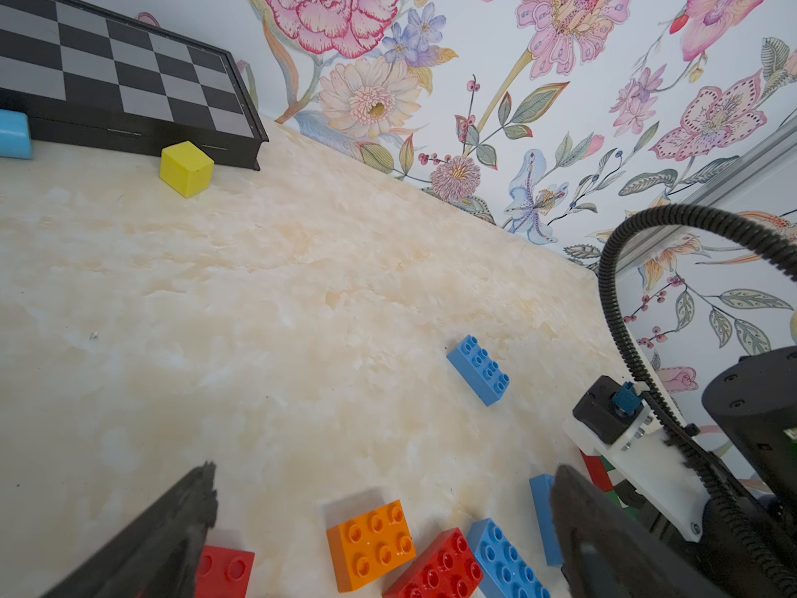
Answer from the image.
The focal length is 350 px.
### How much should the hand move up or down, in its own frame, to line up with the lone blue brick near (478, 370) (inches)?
Down: 5.3 in.

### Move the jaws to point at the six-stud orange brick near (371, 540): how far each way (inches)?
Left: 0.3 in; down: 5.2 in.

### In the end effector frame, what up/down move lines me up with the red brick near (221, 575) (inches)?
Down: 4.0 in.

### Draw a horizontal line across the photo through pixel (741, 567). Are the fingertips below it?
No.

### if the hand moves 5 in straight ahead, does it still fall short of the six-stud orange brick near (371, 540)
No.

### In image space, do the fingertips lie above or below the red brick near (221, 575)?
Above.

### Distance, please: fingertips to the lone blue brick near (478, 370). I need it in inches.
About 10.7 in.

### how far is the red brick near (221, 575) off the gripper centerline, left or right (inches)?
Left: 3.1 in.

